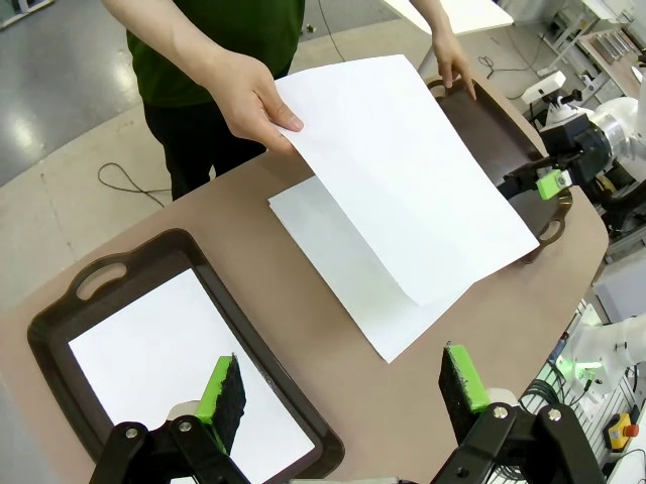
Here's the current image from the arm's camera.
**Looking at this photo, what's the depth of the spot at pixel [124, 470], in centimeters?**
7.7 centimeters

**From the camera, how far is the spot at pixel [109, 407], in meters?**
0.391 meters

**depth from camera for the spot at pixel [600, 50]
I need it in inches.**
51.4 inches

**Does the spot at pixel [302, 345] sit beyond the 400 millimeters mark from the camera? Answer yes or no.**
yes

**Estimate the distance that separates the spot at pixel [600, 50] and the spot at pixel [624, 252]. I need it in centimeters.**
127.9 centimeters

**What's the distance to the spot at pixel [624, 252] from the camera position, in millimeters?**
1789 millimeters

